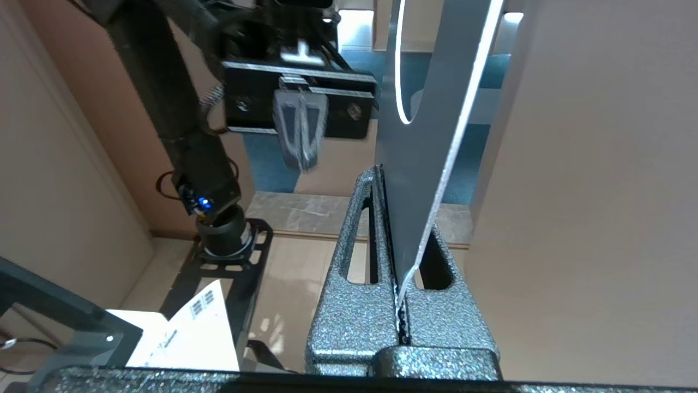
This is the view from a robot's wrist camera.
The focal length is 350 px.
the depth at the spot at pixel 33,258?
The spot at pixel 33,258 sits about 34.0 inches away.
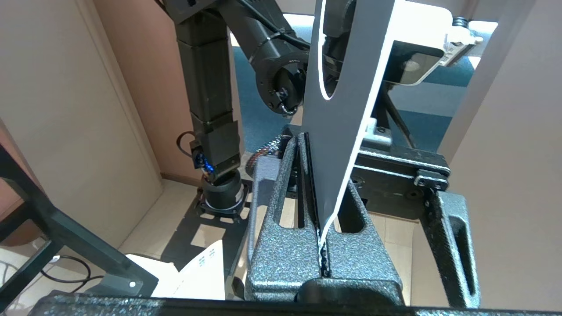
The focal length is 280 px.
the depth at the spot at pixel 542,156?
The spot at pixel 542,156 sits about 18.2 inches away.
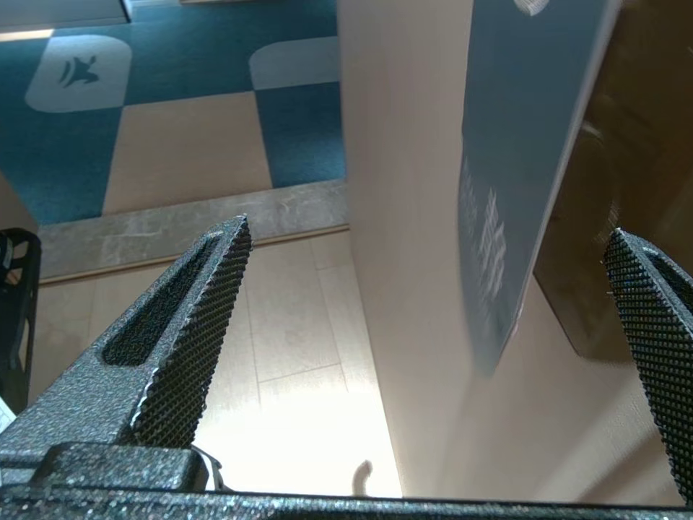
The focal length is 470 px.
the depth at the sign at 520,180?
The sign at 520,180 sits about 4.7 inches away.
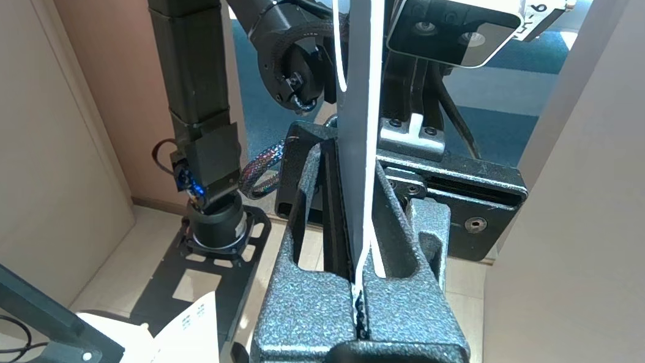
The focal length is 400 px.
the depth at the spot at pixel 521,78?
The spot at pixel 521,78 sits about 84.4 inches away.
